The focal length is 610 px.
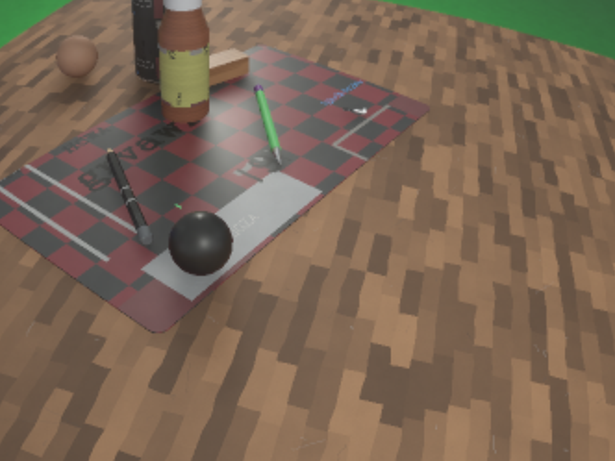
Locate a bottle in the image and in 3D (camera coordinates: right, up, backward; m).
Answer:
(184, 56), at (-0.099, 0.142, -0.478)

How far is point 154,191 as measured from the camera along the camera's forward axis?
1.444 feet

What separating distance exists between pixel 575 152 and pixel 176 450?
461 millimetres

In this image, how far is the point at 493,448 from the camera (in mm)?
300

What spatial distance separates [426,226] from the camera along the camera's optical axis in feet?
1.439

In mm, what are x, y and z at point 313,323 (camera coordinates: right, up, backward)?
(4, -55, -358)

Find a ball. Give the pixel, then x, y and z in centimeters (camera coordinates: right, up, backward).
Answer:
[200,243], at (-6.2, -0.7, -35.2)

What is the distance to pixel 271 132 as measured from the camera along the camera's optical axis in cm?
50.1

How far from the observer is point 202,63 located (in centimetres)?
49.3

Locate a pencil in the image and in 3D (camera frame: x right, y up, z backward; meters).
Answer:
(130, 199), at (-0.124, 0.023, -0.418)

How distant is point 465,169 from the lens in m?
0.504

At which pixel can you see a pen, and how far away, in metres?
(267, 123), 0.512 metres

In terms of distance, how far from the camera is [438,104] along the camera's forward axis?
23.27 inches

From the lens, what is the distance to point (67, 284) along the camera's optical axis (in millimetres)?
364

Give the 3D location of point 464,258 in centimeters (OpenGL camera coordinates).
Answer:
(10.9, -1.8, -41.6)
